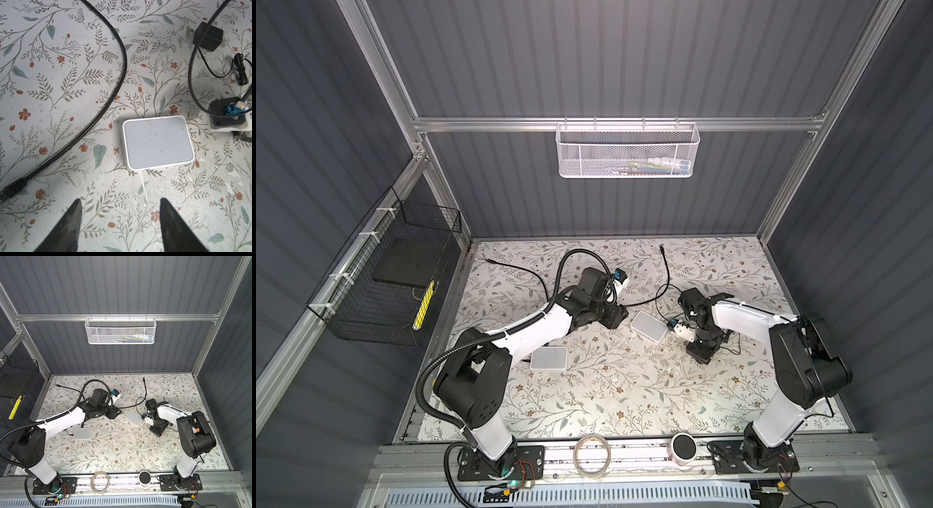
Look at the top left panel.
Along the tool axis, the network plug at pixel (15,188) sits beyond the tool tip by 7 cm.
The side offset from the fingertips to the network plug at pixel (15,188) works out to 13 cm left.
